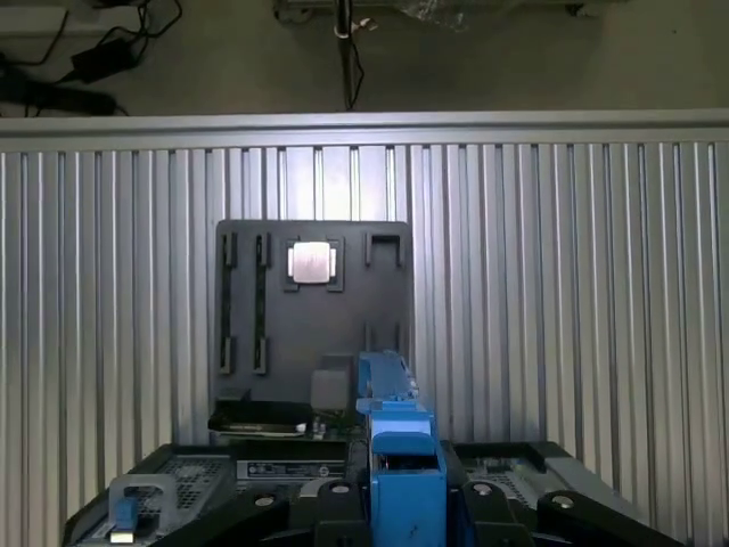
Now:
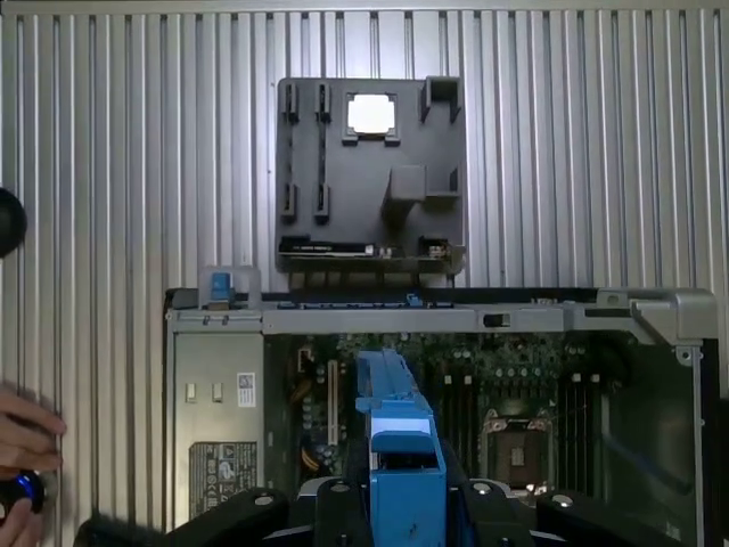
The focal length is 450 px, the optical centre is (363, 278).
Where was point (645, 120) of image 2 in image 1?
[602, 257]
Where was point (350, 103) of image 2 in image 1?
[290, 250]
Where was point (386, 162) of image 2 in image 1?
[328, 310]
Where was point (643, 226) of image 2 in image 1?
[600, 369]
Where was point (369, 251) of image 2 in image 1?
[301, 429]
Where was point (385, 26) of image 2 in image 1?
[329, 161]
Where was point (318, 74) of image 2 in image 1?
[259, 213]
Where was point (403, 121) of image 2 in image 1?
[345, 270]
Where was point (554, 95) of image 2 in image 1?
[507, 232]
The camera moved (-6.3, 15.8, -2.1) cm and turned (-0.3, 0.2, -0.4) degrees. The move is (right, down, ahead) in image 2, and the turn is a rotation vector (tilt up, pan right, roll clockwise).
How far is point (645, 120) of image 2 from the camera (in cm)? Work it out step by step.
In image 1: (602, 257)
Lens distortion: small
Corrected for the turn = (602, 257) rotated by (0.3, -0.2, 0.4) degrees = (600, 256)
Shift in y = 256 - 120 = 136 px
Pixels from centre = 256 - 278 = -22 px
Depth = (focal length · move down - pixels from centre · move ahead) / shift = (450 · 15.8 - (-22) · (-2.1)) / 136 = (7110 - 46.2) / 136 = 7063.8 / 136 = 51.9 cm
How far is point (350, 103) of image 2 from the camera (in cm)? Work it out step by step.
In image 1: (290, 250)
Lens distortion: small
Corrected for the turn = (290, 250) rotated by (0.3, -0.2, 0.4) degrees = (289, 247)
Shift in y = 247 - 103 = 144 px
Pixels from centre = 247 - 278 = -31 px
Depth = (focal length · move down - pixels from centre · move ahead) / shift = (450 · 15.8 - (-31) · (-2.1)) / 144 = (7110 - 65.1) / 144 = 7044.9 / 144 = 48.9 cm
